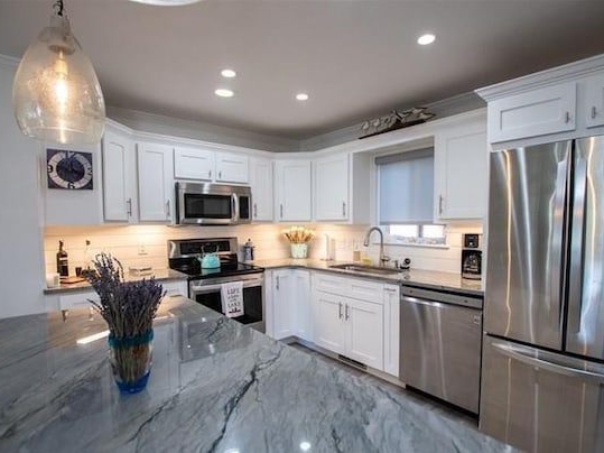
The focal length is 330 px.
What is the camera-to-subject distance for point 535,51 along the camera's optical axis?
7.06ft

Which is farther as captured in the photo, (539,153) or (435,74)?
(435,74)

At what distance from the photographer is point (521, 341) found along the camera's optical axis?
195 centimetres

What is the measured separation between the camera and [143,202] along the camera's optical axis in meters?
3.06

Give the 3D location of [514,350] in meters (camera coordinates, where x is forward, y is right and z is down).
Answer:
(1.97, 1.26, 0.74)

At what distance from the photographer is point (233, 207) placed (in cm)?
356

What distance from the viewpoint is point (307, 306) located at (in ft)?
11.8

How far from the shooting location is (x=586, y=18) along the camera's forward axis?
1.82 metres

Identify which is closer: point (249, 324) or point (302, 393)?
point (302, 393)

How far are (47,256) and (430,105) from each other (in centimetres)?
364

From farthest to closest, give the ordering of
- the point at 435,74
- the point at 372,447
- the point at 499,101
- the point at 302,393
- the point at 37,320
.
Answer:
the point at 435,74
the point at 499,101
the point at 37,320
the point at 302,393
the point at 372,447

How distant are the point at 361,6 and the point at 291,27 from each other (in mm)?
398

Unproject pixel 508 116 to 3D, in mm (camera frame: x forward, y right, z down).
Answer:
(2057, 1278, -685)

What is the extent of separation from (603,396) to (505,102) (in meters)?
1.69

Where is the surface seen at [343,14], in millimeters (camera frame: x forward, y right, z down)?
(1727, 216, -1113)

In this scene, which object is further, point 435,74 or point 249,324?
point 249,324

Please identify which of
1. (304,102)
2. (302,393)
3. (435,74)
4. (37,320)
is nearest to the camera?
(302,393)

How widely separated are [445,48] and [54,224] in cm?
299

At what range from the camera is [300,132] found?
4160mm

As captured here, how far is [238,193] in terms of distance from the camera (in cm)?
361

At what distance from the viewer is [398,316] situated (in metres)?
2.71

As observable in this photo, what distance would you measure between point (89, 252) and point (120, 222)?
0.48 metres

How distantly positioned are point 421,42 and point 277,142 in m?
2.60
